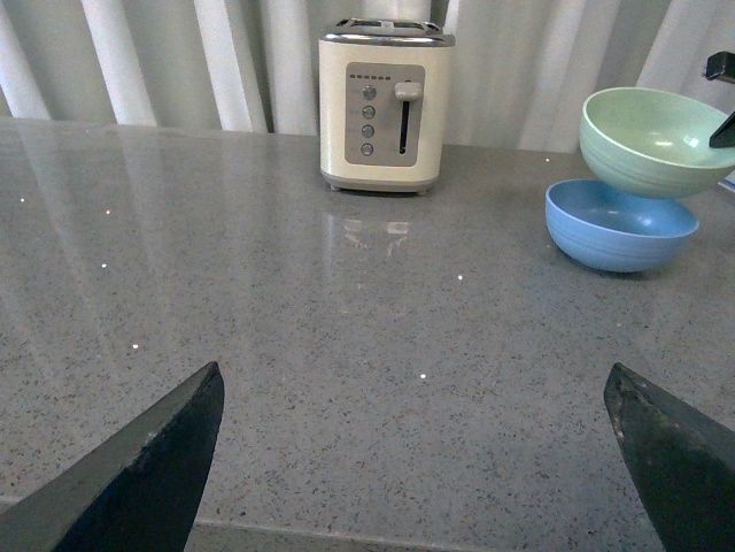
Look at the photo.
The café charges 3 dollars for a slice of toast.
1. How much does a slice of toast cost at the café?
3 dollars
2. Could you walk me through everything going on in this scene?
A cream toaster with a grey control panel stands at the back of a speckled grey countertop, in front of white curtains. On the right, a pale green bowl is above a blue bowl, with part of a black gripper at the green bowl's edge. Two dark gripper fingers reach in from the lower corners of the view.
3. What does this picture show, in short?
It shows a grey speckled countertop with a cream toaster at the back and a pale green bowl above a blue one on the right.
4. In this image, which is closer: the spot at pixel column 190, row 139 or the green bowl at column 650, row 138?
green bowl at column 650, row 138
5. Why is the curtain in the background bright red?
It isn't red; it's white.
